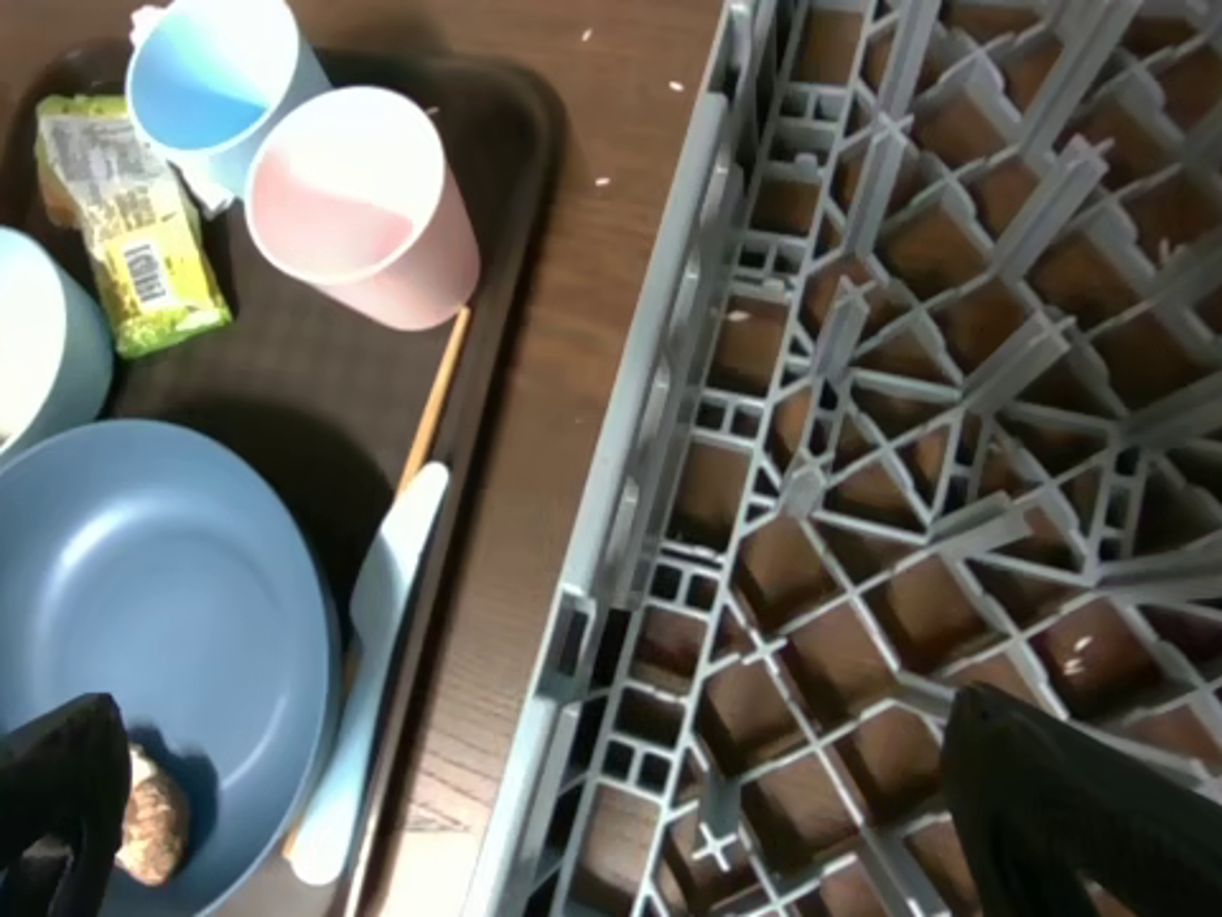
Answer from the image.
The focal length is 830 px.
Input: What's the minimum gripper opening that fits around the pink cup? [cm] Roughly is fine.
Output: 9
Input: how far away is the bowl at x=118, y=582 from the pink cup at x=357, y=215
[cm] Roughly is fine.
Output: 20
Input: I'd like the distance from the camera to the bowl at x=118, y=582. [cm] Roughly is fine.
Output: 38
